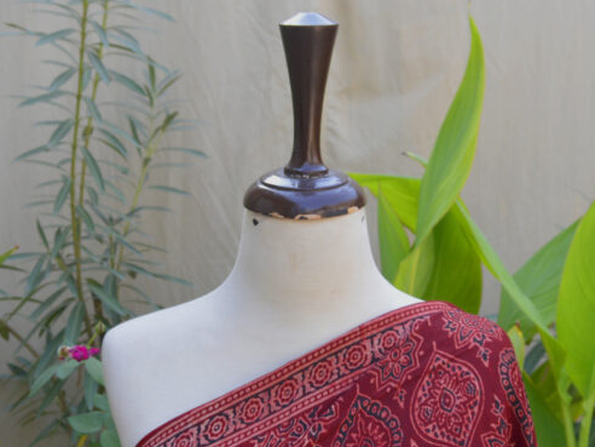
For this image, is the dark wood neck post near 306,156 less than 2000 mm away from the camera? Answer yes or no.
yes
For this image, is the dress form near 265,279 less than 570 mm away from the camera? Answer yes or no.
no
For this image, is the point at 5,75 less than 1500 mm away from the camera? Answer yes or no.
no
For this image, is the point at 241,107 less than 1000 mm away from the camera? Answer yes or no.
no
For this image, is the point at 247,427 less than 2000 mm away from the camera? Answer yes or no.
yes
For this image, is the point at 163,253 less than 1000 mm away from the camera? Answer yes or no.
no
